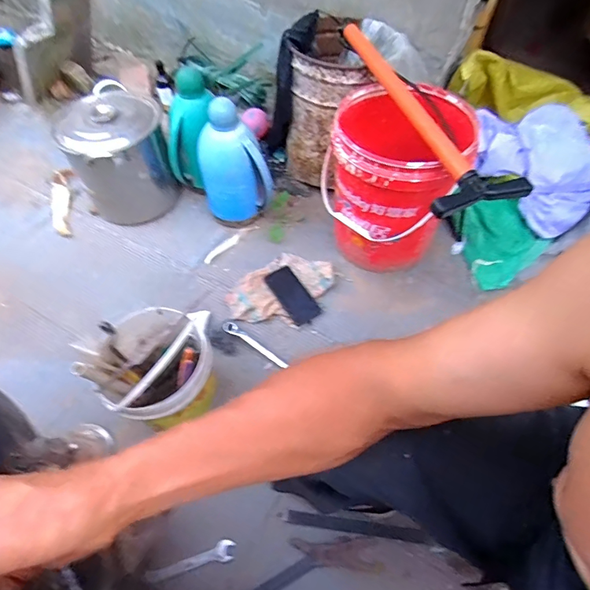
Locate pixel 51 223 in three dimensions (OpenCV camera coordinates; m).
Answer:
(-0.719, -0.211, 1.222)

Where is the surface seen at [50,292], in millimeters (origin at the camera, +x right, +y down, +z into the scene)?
(-646, -5, 1091)

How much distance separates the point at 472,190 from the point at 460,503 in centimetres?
48.5

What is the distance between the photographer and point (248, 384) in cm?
96.6

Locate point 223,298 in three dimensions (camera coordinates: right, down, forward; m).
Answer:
(-0.184, 0.008, 1.068)

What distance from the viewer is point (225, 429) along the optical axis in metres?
0.324

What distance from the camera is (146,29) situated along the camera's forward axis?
69.15 inches

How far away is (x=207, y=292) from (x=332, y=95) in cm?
59.2

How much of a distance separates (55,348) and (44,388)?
96 millimetres

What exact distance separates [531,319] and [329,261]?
867mm

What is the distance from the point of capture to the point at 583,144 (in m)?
1.249

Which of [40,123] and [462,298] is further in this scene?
[40,123]

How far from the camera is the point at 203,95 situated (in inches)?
42.23

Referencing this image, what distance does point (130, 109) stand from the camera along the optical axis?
3.595ft

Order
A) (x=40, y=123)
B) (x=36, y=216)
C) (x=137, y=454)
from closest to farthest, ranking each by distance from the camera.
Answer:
1. (x=137, y=454)
2. (x=36, y=216)
3. (x=40, y=123)

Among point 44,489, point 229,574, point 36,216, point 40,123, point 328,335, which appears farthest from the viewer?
point 40,123

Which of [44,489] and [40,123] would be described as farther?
[40,123]

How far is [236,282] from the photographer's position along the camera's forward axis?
1.080m

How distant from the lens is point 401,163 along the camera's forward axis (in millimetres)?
773

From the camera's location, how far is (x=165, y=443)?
0.314m

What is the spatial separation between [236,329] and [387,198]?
17.59 inches

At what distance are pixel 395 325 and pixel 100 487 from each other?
32.11 inches

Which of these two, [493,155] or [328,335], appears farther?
[493,155]
